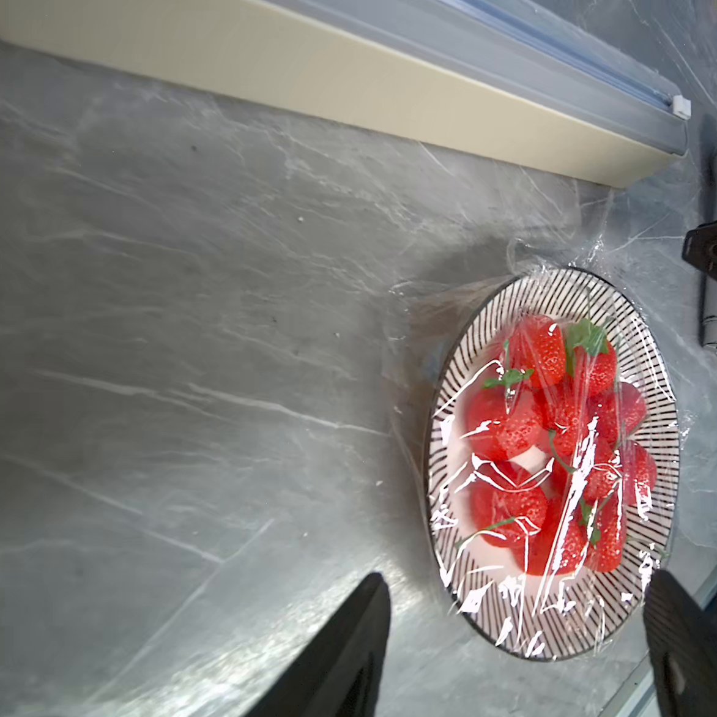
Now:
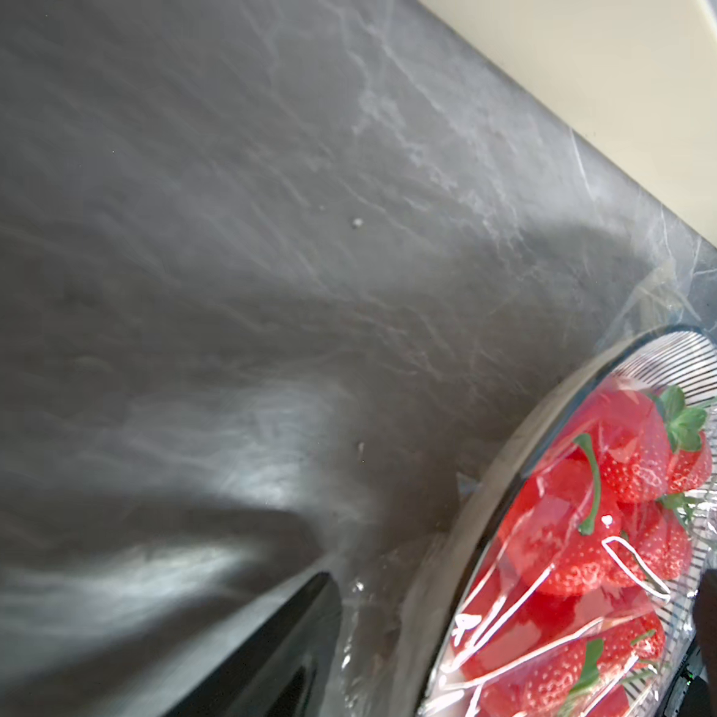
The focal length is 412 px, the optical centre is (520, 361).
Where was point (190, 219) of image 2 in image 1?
[224, 232]
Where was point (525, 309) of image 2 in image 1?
[424, 249]
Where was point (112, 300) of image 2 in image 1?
[202, 269]
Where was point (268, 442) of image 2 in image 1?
[284, 330]
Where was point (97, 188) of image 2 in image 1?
[188, 226]
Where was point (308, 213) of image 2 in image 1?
[273, 219]
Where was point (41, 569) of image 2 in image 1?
[199, 385]
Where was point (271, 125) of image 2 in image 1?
[247, 186]
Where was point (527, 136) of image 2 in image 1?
[387, 153]
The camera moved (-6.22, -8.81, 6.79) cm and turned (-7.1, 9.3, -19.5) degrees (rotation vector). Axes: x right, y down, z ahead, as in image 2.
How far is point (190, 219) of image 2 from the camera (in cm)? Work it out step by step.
Same point in image 1: (224, 232)
Lens distortion: small, but non-square pixels can throw off triangulation
Estimated depth: about 7.2 cm
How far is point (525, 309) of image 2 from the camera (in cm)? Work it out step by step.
Same point in image 1: (424, 249)
Lens distortion: small, but non-square pixels can throw off triangulation
Estimated depth: about 13.9 cm
